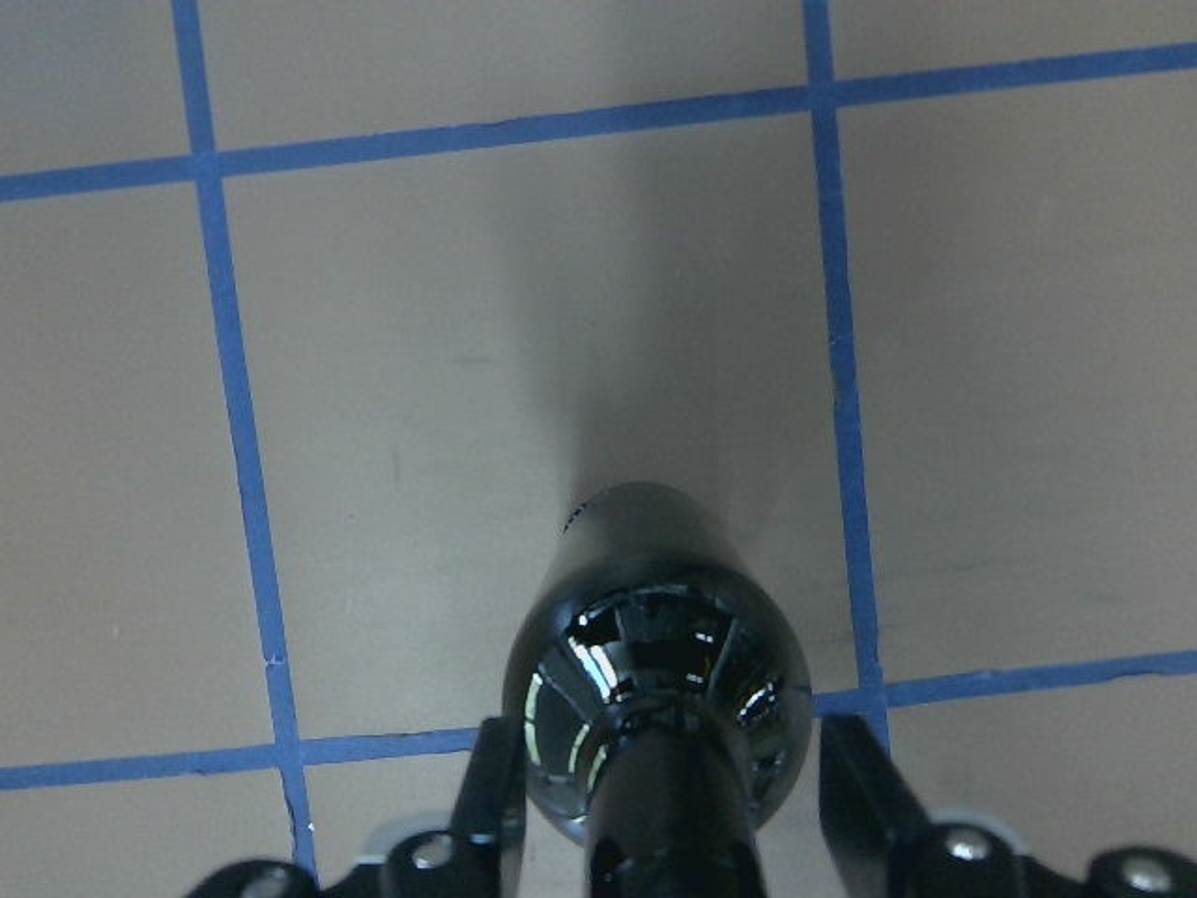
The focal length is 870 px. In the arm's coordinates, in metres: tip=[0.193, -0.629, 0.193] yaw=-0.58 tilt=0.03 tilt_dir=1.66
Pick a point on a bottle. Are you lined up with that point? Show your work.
Bottle: at (653, 691)
Going straight down, the gripper lands at: (670, 762)
Error right in the image: about -0.002 m
Error up in the image: about 0.005 m
Image right, in the arm's axes = (cos(yaw), sin(yaw)) = (cos(-0.58), sin(-0.58)) = (0.836, -0.548)
Image up, in the arm's axes = (-sin(yaw), cos(yaw)) = (0.548, 0.836)
Move = error right * image right + error up * image up = -0.002 * (0.836, -0.548) + 0.005 * (0.548, 0.836) = (0.001, 0.005) m
Target = tip + move = (0.193, -0.629) + (0.001, 0.005) = (0.194, -0.624) m
Distance to move = sqrt(0.001^2 + 0.005^2) = 0.005 m
Lined up (within 0.02 m)? 0.005 < 0.02, so yes
